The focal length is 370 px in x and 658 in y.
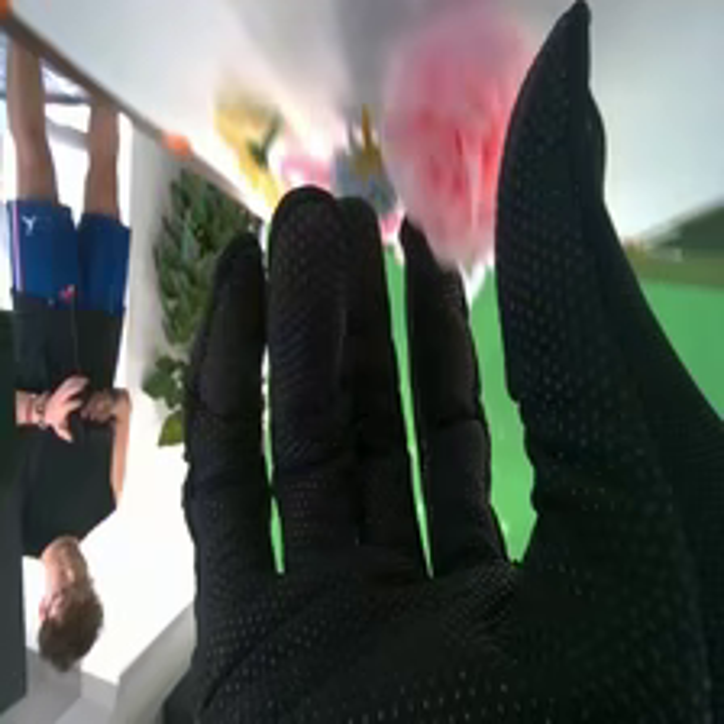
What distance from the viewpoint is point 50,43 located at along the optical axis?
14.1cm

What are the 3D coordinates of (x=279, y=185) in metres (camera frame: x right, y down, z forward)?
(-0.047, -0.053, 0.200)

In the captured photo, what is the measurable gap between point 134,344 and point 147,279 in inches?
11.39

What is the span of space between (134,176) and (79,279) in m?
1.30

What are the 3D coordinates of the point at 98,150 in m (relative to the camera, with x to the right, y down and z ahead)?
(-1.199, -0.529, 1.625)

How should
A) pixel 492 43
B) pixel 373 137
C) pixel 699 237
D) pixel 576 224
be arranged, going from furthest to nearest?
pixel 699 237 > pixel 373 137 > pixel 492 43 > pixel 576 224

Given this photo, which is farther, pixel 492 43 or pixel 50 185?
pixel 50 185

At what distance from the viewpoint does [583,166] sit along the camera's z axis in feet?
0.21

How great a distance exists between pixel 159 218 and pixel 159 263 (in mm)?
197

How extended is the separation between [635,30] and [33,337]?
6.208 feet

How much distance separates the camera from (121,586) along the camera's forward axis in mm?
2764

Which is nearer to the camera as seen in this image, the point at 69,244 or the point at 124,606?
the point at 69,244

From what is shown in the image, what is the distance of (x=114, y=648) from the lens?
2721 millimetres

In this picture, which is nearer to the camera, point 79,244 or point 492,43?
point 492,43

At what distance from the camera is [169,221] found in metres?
2.82

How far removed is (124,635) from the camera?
278.5 cm

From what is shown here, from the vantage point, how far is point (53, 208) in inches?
55.09

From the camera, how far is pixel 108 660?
106.54 inches

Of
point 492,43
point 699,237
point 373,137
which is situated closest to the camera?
point 492,43

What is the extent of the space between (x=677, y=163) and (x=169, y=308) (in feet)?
10.32

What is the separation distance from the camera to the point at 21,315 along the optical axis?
139.7cm

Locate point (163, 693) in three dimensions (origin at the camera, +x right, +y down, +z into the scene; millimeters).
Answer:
(-1704, 1582, 3048)

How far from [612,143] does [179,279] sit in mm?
3030
